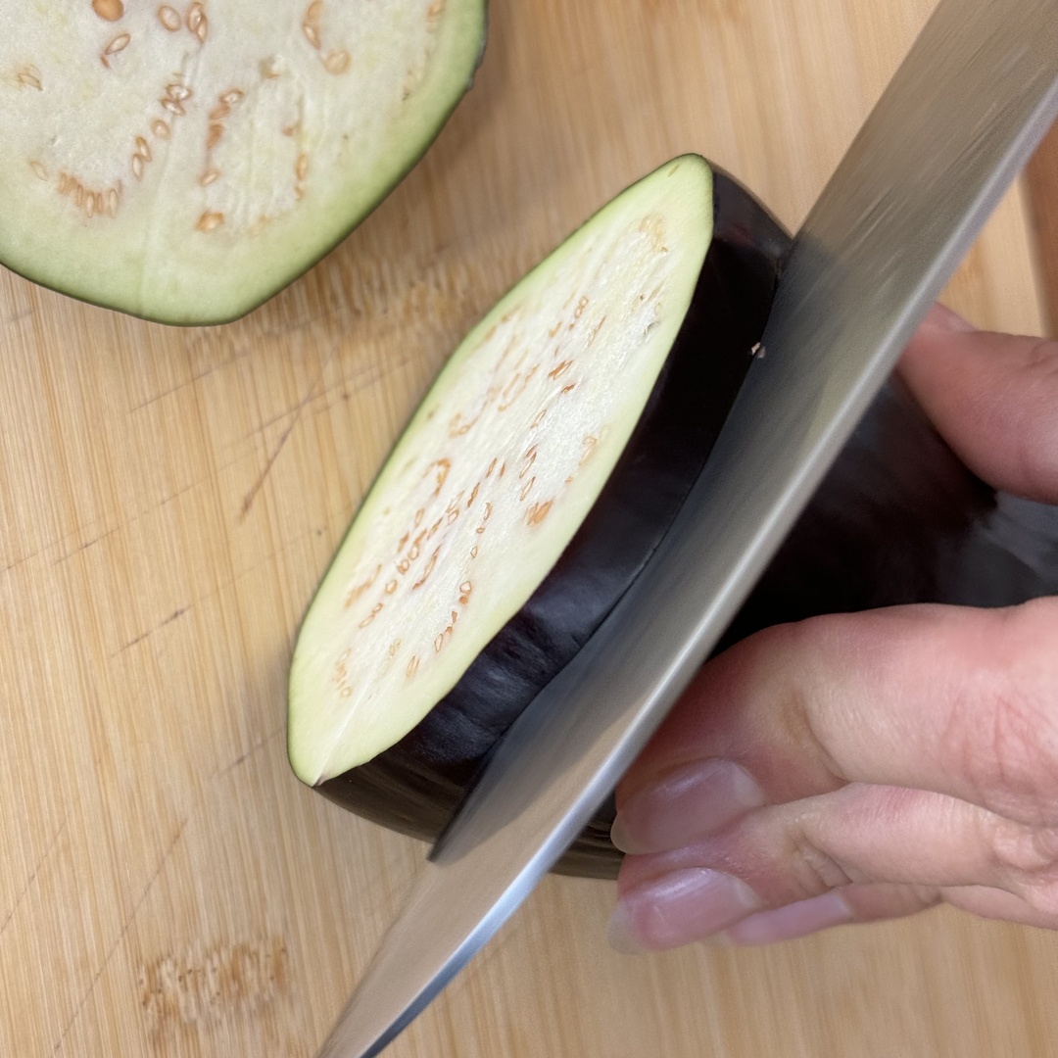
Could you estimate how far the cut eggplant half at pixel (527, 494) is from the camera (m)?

0.164

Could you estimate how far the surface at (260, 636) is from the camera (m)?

0.209

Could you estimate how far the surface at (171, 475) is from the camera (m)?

0.210

